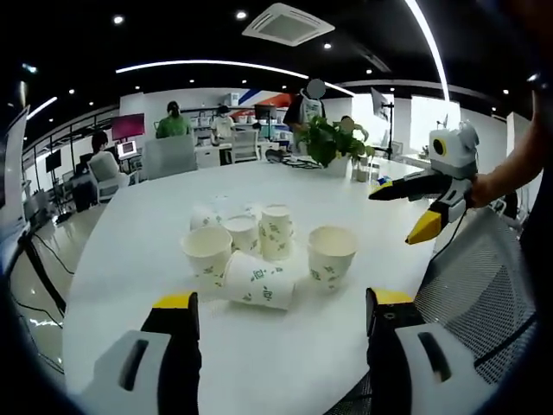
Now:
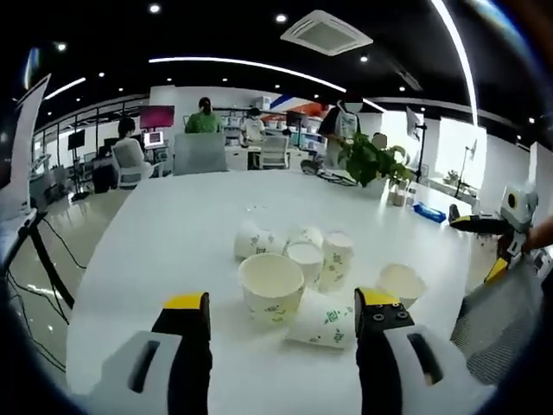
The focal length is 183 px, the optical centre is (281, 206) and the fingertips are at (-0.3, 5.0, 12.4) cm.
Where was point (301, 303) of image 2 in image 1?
[230, 263]
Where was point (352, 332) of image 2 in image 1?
[282, 291]
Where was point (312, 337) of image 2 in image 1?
[244, 295]
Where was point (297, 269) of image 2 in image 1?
[227, 234]
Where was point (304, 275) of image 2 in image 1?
[234, 240]
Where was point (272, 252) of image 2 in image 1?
[211, 225]
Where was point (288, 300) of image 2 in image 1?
[220, 262]
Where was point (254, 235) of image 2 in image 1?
[205, 217]
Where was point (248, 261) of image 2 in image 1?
[190, 234]
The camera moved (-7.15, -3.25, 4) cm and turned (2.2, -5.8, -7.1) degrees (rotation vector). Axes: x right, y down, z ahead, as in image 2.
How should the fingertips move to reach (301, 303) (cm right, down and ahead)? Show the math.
In image 1: (230, 263)
Lens distortion: too large to triangulate
Depth: about 17.6 cm
Right of the camera: about 2.2 cm
Down from the camera: about 10.3 cm
From the fingertips = (right, down, depth) - fingertips = (2.2, 10.3, 17.6) - (-0.3, 5.0, 12.4) = (2.5, 5.3, 5.2) cm
Between the fingers? no
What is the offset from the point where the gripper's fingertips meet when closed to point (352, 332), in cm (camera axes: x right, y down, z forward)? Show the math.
In image 1: (282, 291)
Lens distortion: too large to triangulate
Depth: about 15.7 cm
Right of the camera: about 7.9 cm
Down from the camera: about 14.0 cm
From the fingertips = (right, down, depth) - fingertips = (7.9, 14.0, 15.7) - (-0.3, 5.0, 12.4) = (8.2, 9.0, 3.3) cm
Between the fingers? no
